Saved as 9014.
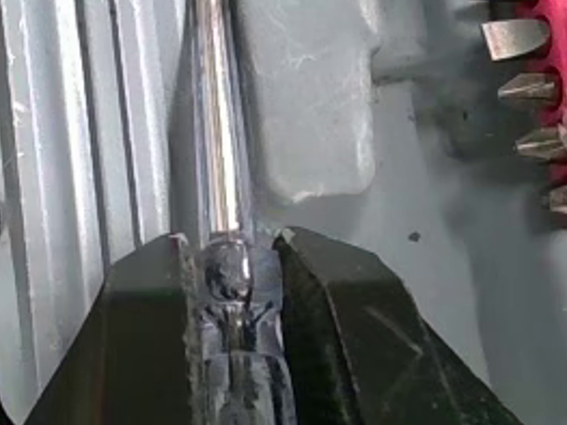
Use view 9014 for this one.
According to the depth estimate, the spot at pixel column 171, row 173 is 11.1 centimeters from the camera.
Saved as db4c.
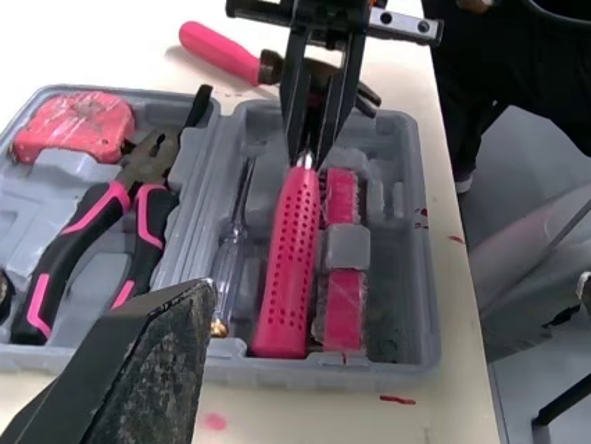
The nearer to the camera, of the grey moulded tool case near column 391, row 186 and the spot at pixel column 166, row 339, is the spot at pixel column 166, row 339.
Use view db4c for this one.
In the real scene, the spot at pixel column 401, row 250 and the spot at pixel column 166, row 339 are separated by 21.7 centimeters, point to point.
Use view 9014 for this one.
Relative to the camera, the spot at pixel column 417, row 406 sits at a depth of 7.1 centimeters.
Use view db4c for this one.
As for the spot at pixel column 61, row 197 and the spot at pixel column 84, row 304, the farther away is the spot at pixel column 61, row 197.
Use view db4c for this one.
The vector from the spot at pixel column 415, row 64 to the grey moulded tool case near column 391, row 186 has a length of 17.3 centimeters.
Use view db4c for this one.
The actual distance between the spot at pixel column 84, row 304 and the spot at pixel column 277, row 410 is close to 10.2 centimeters.
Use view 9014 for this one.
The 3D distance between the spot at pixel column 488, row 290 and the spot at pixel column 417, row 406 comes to 5.7 centimeters.
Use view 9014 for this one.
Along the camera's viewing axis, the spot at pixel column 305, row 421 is 8.8 centimeters out.
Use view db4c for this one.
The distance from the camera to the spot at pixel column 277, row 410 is 23.3 centimeters.
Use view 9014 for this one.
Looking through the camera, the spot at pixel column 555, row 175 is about 12.6 centimeters away.
